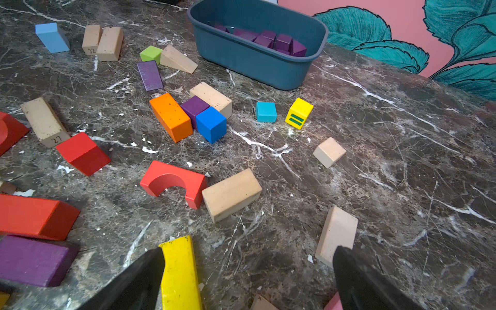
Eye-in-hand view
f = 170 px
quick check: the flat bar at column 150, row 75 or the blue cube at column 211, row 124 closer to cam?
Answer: The blue cube
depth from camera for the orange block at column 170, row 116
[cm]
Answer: About 23.0 cm
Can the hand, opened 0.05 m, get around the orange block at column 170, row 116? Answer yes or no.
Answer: Yes
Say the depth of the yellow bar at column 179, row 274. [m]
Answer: About 0.157 m
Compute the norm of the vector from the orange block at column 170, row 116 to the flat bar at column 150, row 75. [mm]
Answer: About 110 mm
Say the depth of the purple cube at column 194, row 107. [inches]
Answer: About 9.6 in
